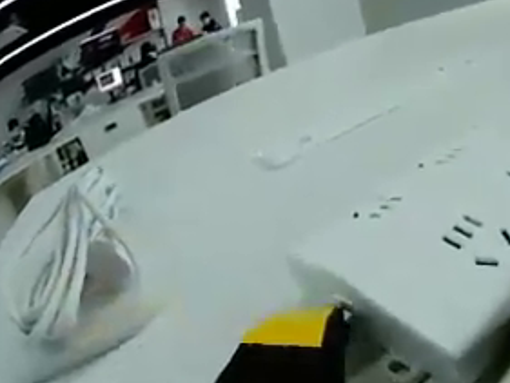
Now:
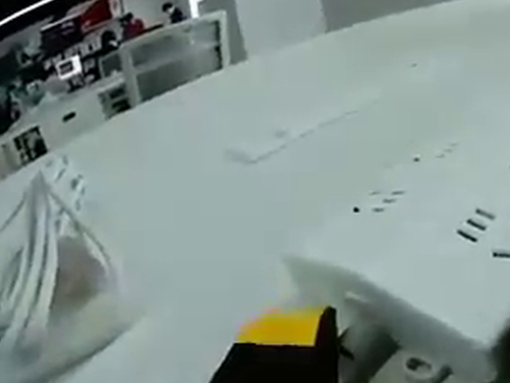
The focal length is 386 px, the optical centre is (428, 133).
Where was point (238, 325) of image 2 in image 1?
[246, 326]
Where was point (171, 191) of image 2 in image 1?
[199, 197]
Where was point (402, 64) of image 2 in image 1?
[428, 66]
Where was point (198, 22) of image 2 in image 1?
[236, 31]
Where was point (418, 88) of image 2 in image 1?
[441, 89]
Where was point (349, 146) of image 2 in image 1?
[368, 149]
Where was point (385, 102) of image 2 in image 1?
[408, 105]
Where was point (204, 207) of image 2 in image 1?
[227, 211]
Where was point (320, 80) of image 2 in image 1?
[348, 85]
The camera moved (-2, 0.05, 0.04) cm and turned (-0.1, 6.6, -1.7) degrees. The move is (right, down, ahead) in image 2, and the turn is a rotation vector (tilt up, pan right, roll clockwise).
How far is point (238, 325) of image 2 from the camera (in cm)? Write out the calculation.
Match in image 1: (246, 326)
Lens distortion: too large to triangulate
Depth by eye ~ 13.0 cm
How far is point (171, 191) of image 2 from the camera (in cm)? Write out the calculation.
Match in image 1: (199, 197)
Lens distortion: too large to triangulate
Depth by eye ~ 25.0 cm
